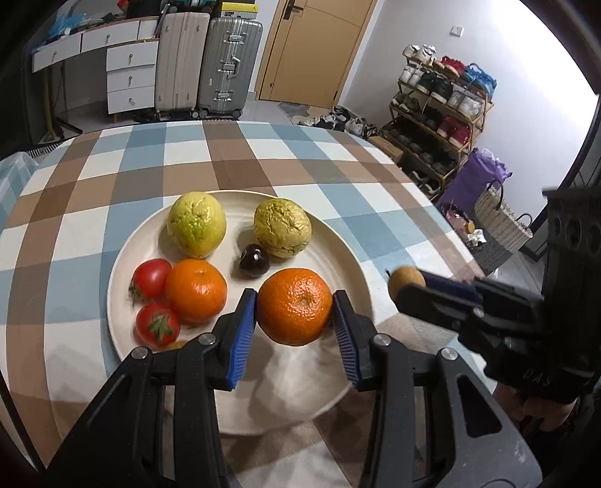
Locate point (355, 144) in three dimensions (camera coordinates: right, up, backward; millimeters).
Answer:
(129, 194, -457)

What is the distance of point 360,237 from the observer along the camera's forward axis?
0.257 meters

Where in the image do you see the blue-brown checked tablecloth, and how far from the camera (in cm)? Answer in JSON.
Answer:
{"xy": [233, 158], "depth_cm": 29.7}

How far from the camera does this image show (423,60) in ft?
3.407

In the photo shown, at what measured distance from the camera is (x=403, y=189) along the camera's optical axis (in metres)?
0.381

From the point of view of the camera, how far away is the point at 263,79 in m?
1.742

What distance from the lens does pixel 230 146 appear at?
0.314 m

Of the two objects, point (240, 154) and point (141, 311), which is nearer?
point (141, 311)

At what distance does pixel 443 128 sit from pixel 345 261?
57.65 inches

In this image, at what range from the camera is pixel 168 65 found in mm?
963

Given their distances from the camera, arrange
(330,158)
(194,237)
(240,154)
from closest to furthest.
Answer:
(194,237)
(240,154)
(330,158)

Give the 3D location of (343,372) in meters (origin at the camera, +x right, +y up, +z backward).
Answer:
(0.033, -0.093, -0.134)

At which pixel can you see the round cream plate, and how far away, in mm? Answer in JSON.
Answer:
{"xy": [353, 262], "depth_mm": 192}

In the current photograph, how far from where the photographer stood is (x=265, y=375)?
0.438 feet

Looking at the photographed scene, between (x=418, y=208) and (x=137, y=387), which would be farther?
(x=418, y=208)

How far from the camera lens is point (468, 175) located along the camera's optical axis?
3.342ft

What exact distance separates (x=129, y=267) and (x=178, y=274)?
52 mm

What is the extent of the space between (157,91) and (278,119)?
94.5 centimetres

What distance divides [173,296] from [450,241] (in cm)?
38.1

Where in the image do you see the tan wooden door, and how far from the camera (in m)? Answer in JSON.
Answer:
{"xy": [315, 49], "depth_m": 1.646}
